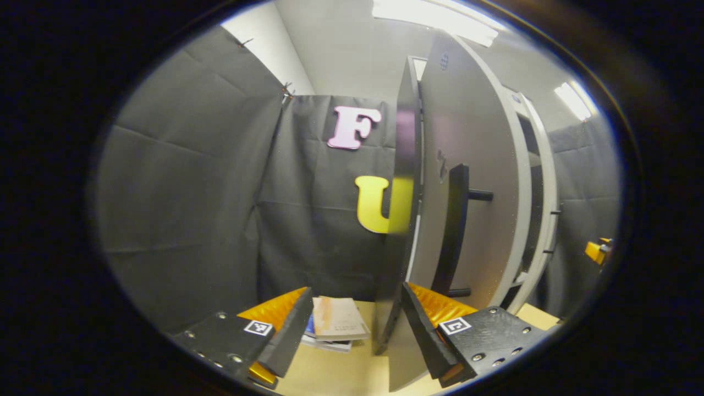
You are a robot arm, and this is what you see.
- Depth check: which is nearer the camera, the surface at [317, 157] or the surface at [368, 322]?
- The surface at [368, 322].
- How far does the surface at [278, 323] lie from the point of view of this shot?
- 7.5 cm.
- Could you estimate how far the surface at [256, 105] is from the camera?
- 68.8 cm.
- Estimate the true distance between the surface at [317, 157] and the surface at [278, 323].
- 89.4 cm.
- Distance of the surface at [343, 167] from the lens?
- 89.4 cm.
